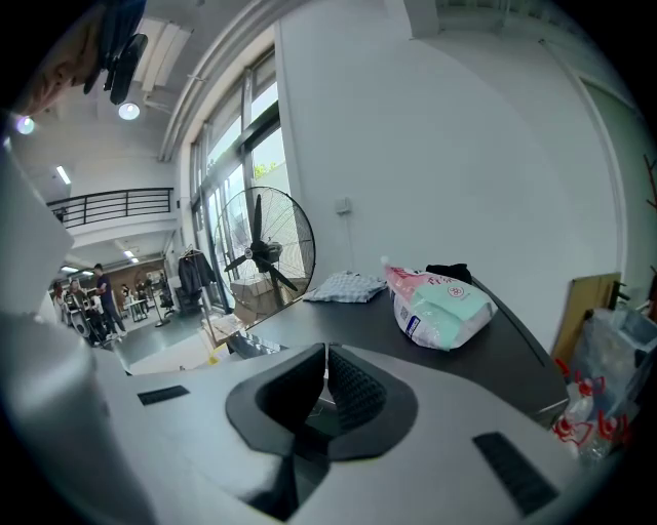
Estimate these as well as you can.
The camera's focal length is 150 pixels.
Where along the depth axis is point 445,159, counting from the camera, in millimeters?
566
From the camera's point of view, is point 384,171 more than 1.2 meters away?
no
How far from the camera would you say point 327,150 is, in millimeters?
856
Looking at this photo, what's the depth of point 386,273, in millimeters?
337
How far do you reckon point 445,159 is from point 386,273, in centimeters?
73.2
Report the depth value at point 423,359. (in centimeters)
17.7
